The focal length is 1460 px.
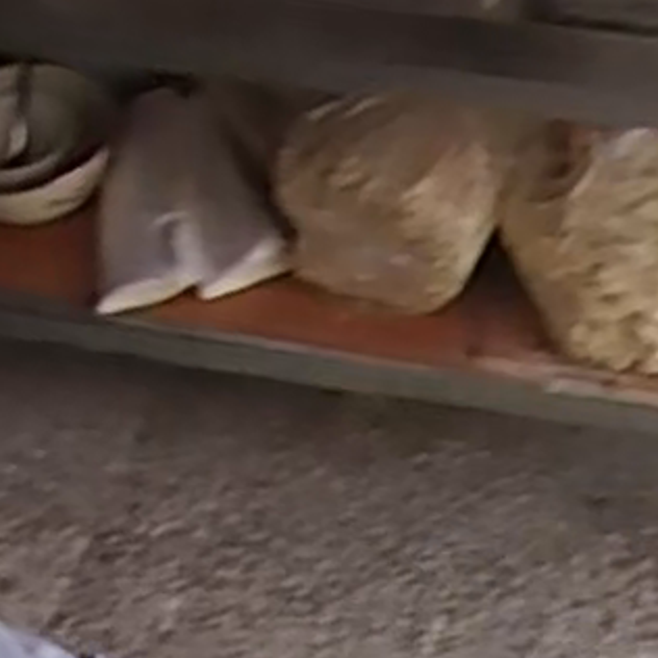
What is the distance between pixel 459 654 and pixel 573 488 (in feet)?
0.842

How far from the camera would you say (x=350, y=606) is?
154.3cm

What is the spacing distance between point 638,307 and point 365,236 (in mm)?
264

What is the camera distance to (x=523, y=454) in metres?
1.668

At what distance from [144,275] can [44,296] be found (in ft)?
0.368

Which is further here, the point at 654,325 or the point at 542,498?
the point at 542,498

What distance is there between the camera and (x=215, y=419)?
172.6 cm

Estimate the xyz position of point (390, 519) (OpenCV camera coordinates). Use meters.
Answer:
(0.069, 0.213, 1.625)

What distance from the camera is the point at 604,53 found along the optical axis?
995mm

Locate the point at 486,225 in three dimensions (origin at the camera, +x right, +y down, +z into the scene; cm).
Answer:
(14.3, -9.4, 131.7)

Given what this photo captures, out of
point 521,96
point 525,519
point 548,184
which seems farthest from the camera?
point 525,519

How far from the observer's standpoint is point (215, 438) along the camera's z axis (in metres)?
1.707

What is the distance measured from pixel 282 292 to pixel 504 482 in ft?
1.355

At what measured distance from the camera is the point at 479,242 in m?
1.324

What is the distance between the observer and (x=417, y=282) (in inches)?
53.50

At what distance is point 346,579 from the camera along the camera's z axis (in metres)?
1.565

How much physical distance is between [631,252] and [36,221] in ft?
1.865

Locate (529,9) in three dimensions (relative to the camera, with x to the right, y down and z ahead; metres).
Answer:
(0.135, -0.215, 0.974)

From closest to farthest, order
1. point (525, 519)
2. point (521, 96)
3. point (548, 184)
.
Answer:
point (521, 96) < point (548, 184) < point (525, 519)

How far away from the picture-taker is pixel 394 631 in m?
1.529

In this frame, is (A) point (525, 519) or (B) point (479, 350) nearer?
(B) point (479, 350)

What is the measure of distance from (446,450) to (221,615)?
12.63 inches

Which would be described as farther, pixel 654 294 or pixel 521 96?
pixel 654 294
